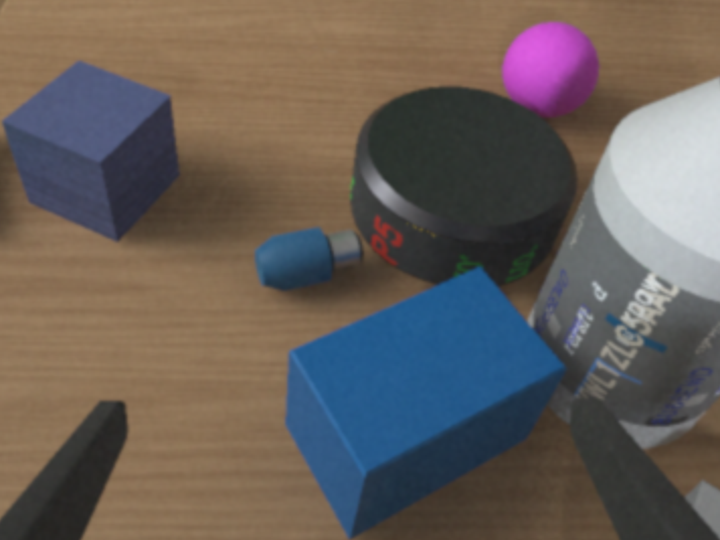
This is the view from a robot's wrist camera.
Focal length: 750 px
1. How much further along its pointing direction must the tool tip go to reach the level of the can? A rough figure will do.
The approach-axis offset between the TCP and the can is 0.11m.
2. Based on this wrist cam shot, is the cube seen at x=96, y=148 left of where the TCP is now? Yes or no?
yes
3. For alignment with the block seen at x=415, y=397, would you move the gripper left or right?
Aligning the TCP with the block seen at x=415, y=397 requires a shift to the right.
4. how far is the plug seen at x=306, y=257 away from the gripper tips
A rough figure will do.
The separation between the fingertips and the plug seen at x=306, y=257 measures 0.10m.
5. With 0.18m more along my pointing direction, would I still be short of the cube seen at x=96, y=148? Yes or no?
no
